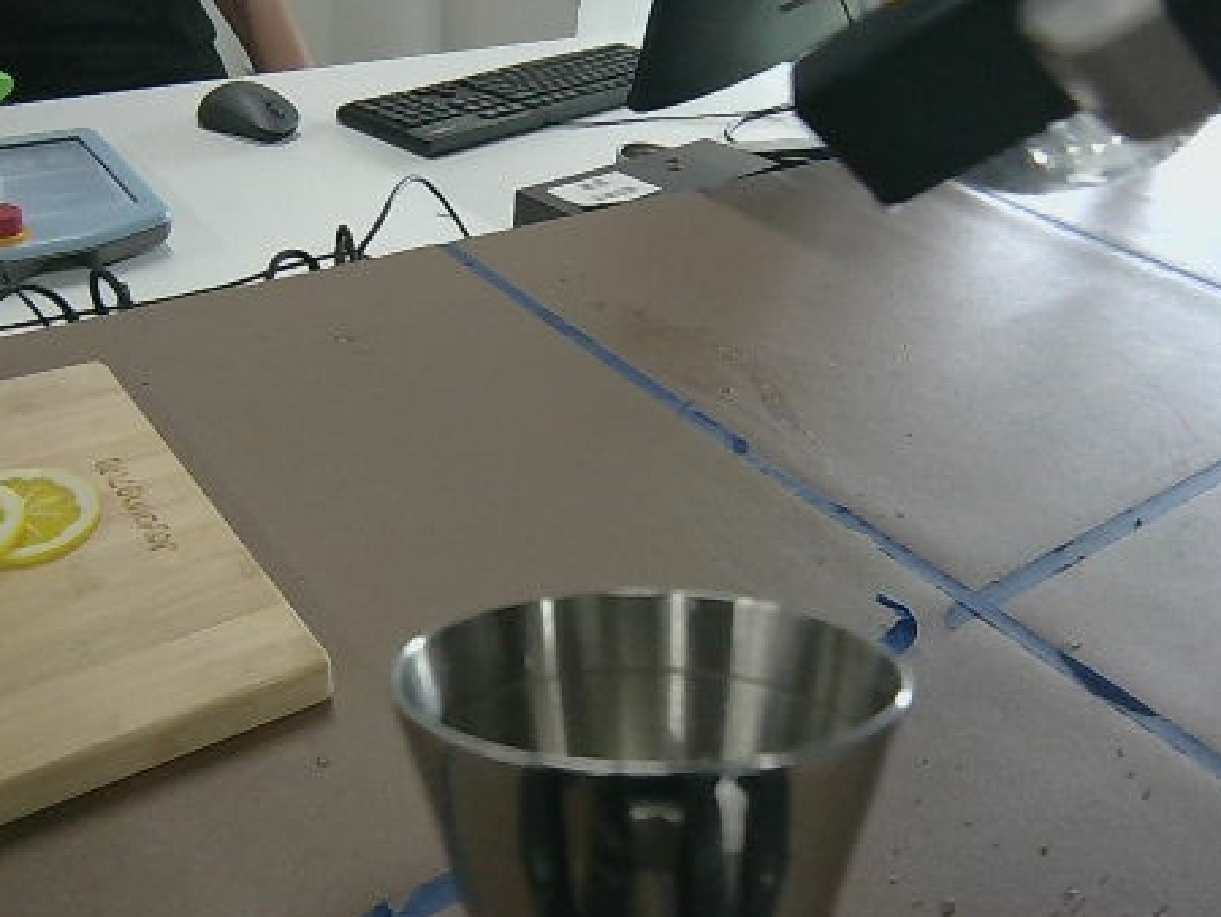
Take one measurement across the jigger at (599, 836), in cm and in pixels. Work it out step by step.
True span ≈ 3.7 cm
Opposite edges: (443, 836), (856, 836)
Apparent span = 856 - 443 = 413 px
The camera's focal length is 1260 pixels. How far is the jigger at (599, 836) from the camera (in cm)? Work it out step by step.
Depth = focal length * true span / apparent span = 1260 * 3.7 / 413 = 11.3 cm
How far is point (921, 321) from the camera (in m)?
0.72
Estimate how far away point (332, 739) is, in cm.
41.3
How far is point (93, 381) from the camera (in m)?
0.56
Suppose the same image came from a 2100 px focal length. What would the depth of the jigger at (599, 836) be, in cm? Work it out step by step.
Depth = focal length * true span / apparent span = 2100 * 3.7 / 413 = 18.8 cm
